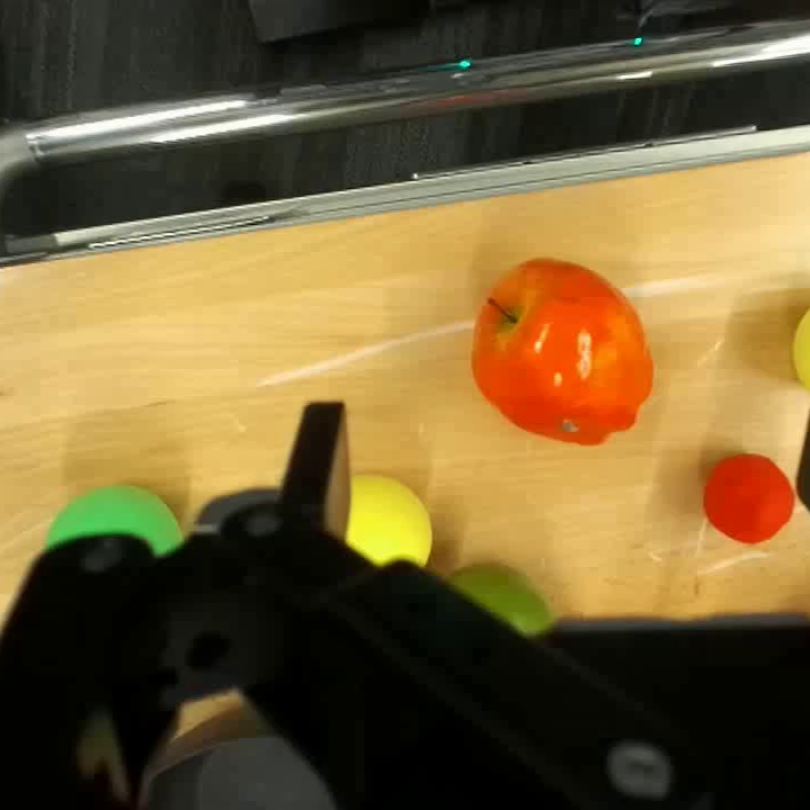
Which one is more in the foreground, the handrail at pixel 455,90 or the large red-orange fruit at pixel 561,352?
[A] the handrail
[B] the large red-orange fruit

[B]

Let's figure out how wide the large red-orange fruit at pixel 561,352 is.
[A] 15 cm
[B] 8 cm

[B]

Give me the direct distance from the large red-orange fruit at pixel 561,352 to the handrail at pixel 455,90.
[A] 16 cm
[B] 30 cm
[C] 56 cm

[A]

